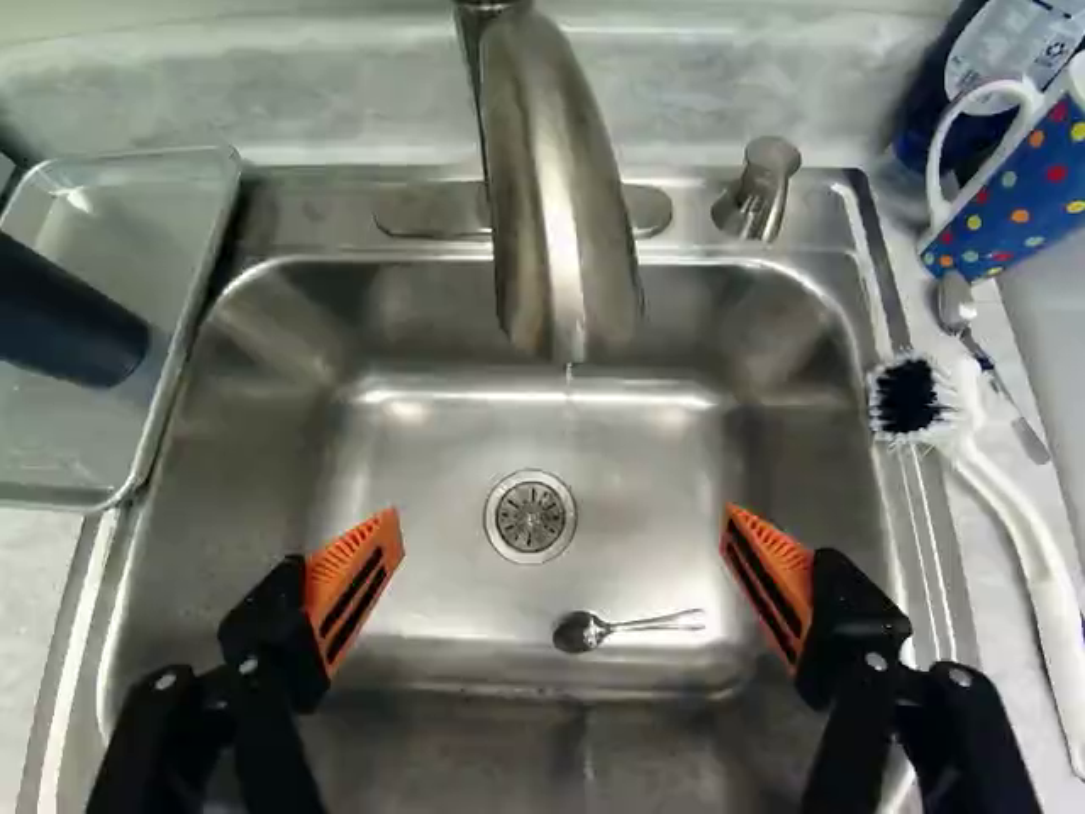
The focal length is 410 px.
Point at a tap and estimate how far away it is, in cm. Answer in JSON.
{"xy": [551, 187], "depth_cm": 12.3}
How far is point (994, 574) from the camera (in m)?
0.261
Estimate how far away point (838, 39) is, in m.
0.294
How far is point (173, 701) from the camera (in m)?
0.096
